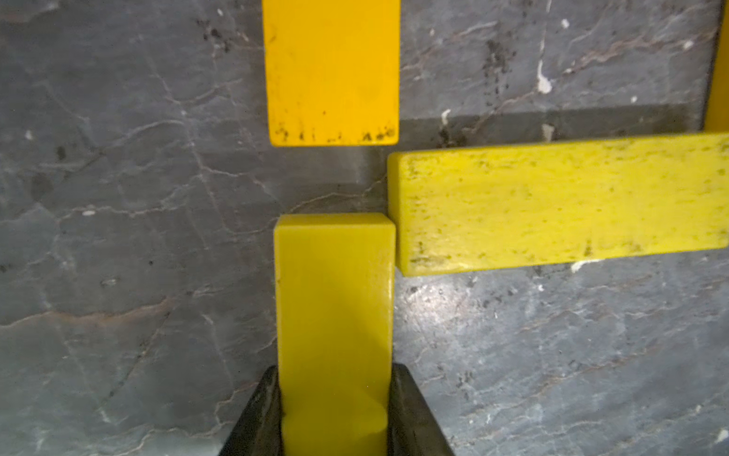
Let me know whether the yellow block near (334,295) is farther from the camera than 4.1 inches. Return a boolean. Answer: False
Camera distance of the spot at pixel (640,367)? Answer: I'd estimate 4.6 inches.
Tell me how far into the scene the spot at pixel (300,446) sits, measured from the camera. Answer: 3.3 inches, roughly.
